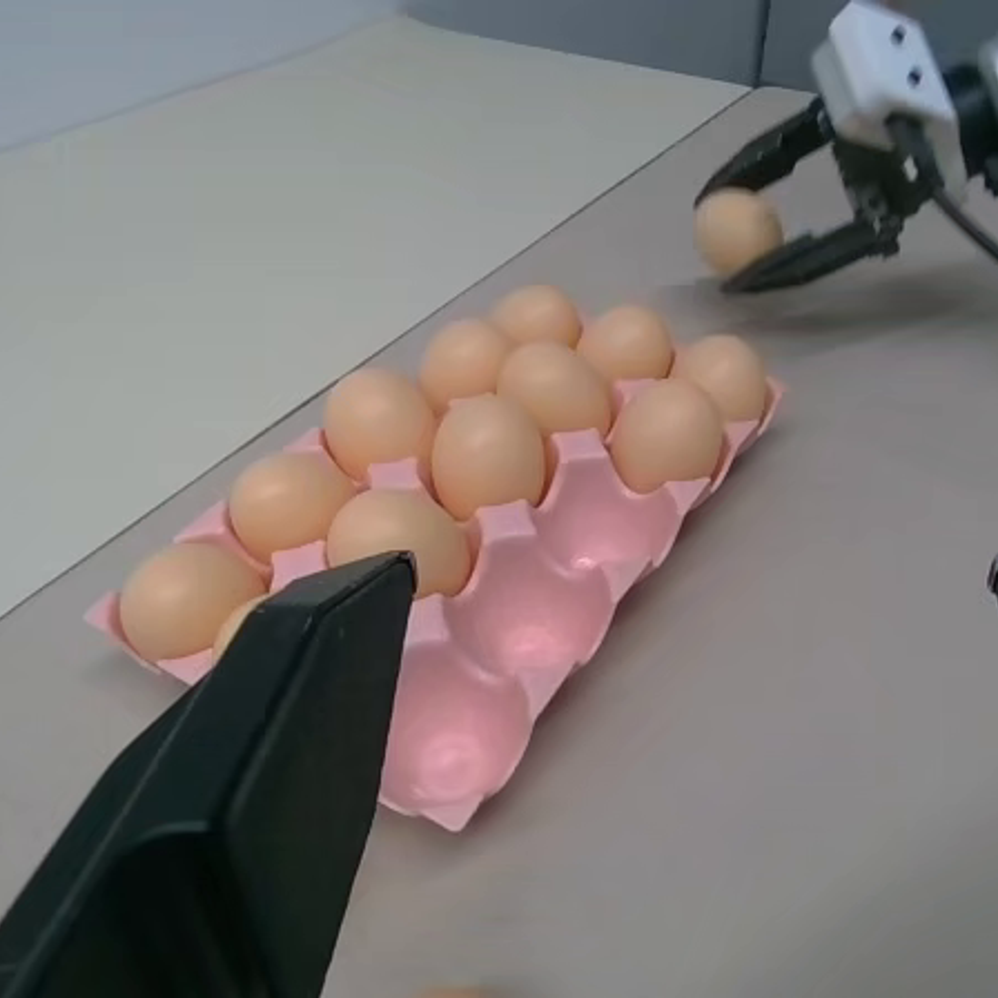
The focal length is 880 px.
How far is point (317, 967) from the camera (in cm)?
7.4
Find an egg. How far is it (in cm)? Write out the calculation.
Pixel: (183, 591)
Edges: (132, 646), (230, 552)
Apparent size = √((230 − 132)² + (646 − 552)²) = 136 px
Real size ≈ 3.6 cm
Depth = focal length × real size ÷ apparent size = 880 × 3.6 ÷ 136 = 23.3 cm
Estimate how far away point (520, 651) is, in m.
0.259
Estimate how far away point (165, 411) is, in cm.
37.5
